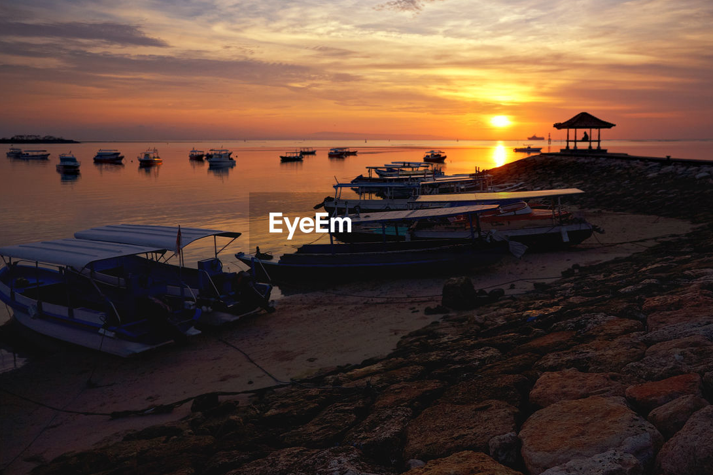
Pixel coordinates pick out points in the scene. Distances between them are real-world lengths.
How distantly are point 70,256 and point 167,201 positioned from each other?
3806 centimetres

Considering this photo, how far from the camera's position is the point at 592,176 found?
130 feet

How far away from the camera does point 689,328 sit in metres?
7.22

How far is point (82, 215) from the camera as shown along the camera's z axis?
40260 mm

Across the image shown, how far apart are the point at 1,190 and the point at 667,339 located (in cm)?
7153

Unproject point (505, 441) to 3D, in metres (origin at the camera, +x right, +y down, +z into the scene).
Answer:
(1.75, 2.38, 5.55)

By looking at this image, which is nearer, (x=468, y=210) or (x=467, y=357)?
(x=467, y=357)

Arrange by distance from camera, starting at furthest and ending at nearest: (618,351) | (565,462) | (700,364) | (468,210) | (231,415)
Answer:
(468,210) → (231,415) → (618,351) → (700,364) → (565,462)

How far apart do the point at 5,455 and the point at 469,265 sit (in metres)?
15.1

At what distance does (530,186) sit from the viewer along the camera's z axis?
147ft

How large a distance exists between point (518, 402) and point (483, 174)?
113 ft

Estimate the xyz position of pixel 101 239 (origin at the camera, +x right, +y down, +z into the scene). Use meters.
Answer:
(-8.41, 0.06, 16.03)

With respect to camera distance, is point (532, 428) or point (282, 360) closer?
point (532, 428)

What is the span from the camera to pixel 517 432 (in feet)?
19.3

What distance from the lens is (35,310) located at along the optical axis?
14.1 meters

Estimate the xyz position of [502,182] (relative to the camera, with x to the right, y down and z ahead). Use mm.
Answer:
(16329, -6096, 52233)

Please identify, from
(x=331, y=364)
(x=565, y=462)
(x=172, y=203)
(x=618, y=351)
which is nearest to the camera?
(x=565, y=462)

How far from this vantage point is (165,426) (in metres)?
8.75

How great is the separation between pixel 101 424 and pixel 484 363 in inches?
300

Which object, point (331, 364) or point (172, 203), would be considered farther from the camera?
point (172, 203)

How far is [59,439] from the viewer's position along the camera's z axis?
9368 millimetres

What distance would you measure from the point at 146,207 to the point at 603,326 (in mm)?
43554

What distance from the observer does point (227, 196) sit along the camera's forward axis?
53.9 metres
